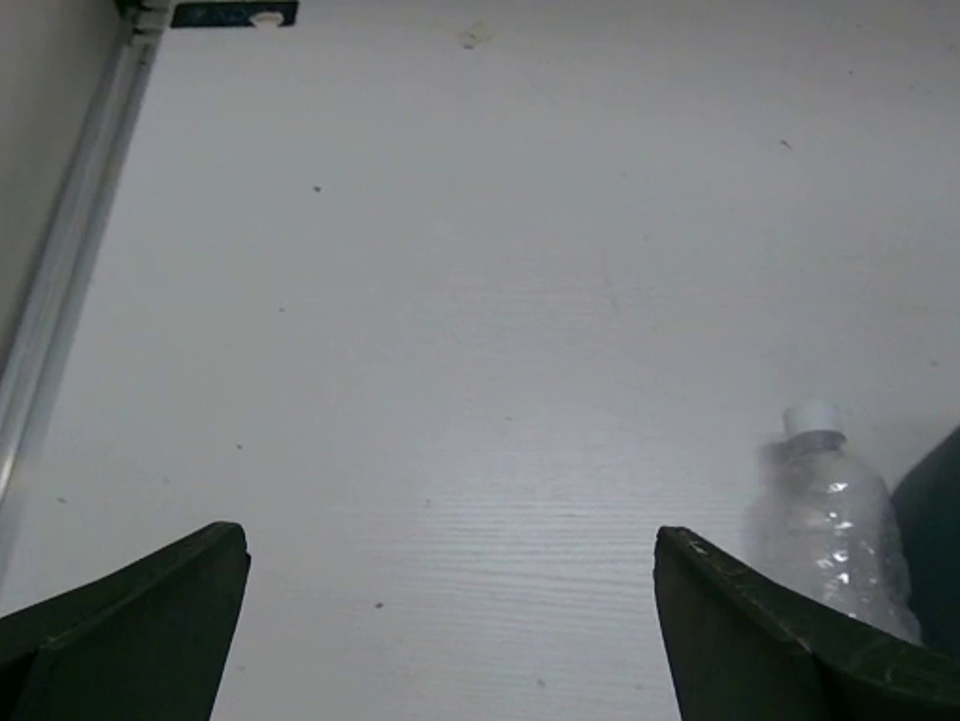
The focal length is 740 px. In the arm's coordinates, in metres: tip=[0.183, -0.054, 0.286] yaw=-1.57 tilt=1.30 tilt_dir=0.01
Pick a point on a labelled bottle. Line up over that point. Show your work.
Labelled bottle: at (832, 542)
Spot straight below the gripper: (476, 697)
Gap right in the picture ≈ 0.193 m
Gap up in the picture ≈ 0.076 m
Picture right, in the arm's axes = (cos(yaw), sin(yaw)) = (cos(-1.57), sin(-1.57)) = (0.001, -1.000)
Picture up, in the arm's axes = (-sin(yaw), cos(yaw)) = (1.000, 0.001)
Move = gap right · picture right + gap up · picture up = 0.193 · (0.001, -1.000) + 0.076 · (1.000, 0.001) = (0.076, -0.193) m
New position = tip + move = (0.183, -0.054) + (0.076, -0.193) = (0.259, -0.247) m
Distance to move = √(0.076² + (-0.193)²) = 0.207 m
Lined up before moving (within 0.02 m)? 0.207 ≥ 0.02, so no
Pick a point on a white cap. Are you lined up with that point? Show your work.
White cap: at (808, 416)
Spot straight below the gripper: (476, 697)
Gap right in the picture ≈ 0.189 m
Gap up in the picture ≈ 0.149 m
Picture right, in the arm's axes = (cos(yaw), sin(yaw)) = (cos(-1.57), sin(-1.57)) = (0.001, -1.000)
Picture up, in the arm's axes = (-sin(yaw), cos(yaw)) = (1.000, 0.001)
Move = gap right · picture right + gap up · picture up = 0.189 · (0.001, -1.000) + 0.149 · (1.000, 0.001) = (0.149, -0.189) m
New position = tip + move = (0.183, -0.054) + (0.149, -0.189) = (0.332, -0.243) m
Distance to move = √(0.149² + (-0.189)²) = 0.241 m
Lined up (within 0.02 m)? 0.241 ≥ 0.02, so no
